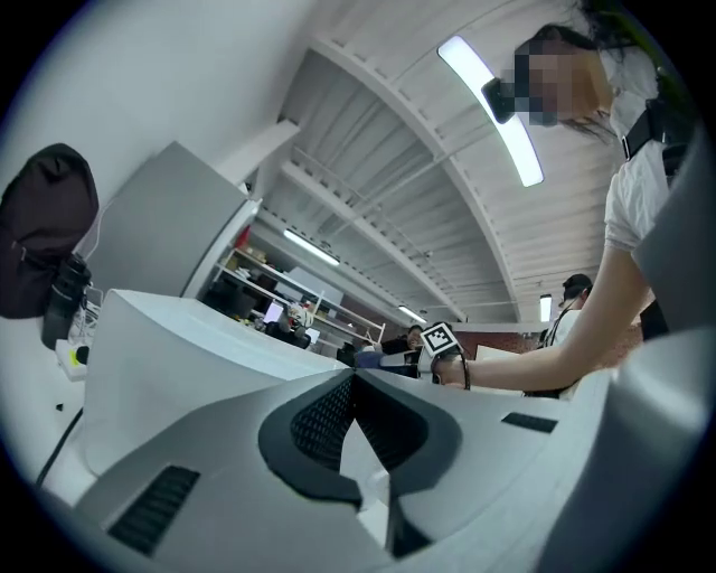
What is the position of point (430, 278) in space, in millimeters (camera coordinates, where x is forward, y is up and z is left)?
(3436, 134, -1569)

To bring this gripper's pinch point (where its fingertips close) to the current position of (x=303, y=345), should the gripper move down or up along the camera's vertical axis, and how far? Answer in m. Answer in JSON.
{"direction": "down", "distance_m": 0.641}

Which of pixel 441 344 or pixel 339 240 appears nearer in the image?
pixel 441 344

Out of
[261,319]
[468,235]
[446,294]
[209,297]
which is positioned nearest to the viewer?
[209,297]

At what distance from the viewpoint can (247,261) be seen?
2.988 m

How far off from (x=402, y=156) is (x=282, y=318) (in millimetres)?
2144

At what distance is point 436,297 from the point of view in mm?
3621

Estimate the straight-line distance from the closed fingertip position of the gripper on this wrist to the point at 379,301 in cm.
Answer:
479.5

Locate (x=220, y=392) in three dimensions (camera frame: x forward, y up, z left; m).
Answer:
(0.116, -0.101, 0.127)

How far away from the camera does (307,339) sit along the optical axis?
6.040 ft

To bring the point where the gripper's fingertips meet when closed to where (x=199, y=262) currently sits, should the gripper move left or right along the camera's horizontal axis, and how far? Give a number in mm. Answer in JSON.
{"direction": "left", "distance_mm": 641}

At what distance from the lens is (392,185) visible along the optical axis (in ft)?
6.184

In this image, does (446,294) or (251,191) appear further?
(446,294)

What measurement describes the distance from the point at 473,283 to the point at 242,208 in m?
3.773

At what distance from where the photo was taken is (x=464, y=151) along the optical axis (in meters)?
1.201

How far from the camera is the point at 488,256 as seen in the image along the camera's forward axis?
7.441ft

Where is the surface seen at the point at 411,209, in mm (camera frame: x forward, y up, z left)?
(2118, 1011, -736)

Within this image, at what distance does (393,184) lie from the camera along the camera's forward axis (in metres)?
1.866

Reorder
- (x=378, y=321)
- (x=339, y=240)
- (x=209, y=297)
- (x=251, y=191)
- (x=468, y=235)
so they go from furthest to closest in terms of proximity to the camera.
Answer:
(x=378, y=321) → (x=339, y=240) → (x=468, y=235) → (x=209, y=297) → (x=251, y=191)

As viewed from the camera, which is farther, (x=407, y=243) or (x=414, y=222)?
(x=407, y=243)

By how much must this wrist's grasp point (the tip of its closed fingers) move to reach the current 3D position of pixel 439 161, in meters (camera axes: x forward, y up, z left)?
(1.084, 1.124, -0.709)

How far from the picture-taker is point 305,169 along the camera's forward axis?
6.623 feet

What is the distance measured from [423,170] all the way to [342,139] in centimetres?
95.8

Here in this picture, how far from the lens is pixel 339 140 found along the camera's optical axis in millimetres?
1535

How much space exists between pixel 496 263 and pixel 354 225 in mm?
2412

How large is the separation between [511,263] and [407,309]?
257.4 centimetres

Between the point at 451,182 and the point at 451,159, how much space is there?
0.428 metres
